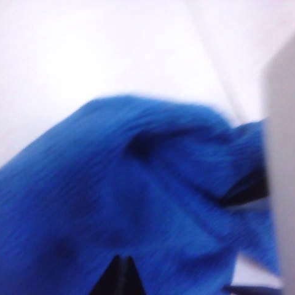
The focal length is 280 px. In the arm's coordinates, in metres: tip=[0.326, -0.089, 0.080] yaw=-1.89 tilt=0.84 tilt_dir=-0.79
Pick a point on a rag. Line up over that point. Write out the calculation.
Rag: at (102, 203)
Where the gripper would land: (89, 245)
Gap right in the image ≈ 0.003 m
Gap up in the image ≈ 0.019 m
Image right, in the arm's axes = (cos(yaw), sin(yaw)) = (cos(-1.89), sin(-1.89)) = (-0.314, -0.949)
Image up, in the arm's axes = (-sin(yaw), cos(yaw)) = (0.949, -0.314)
Move = gap right × image right + gap up × image up = 0.003 × (-0.314, -0.949) + 0.019 × (0.949, -0.314) = (0.017, -0.009) m
Target = tip + move = (0.326, -0.089) + (0.017, -0.009) = (0.343, -0.098) m
Length of the move = √(0.017² + (-0.009)²) = 0.019 m
Already lined up (within 0.02 m)? 0.019 < 0.02, so yes
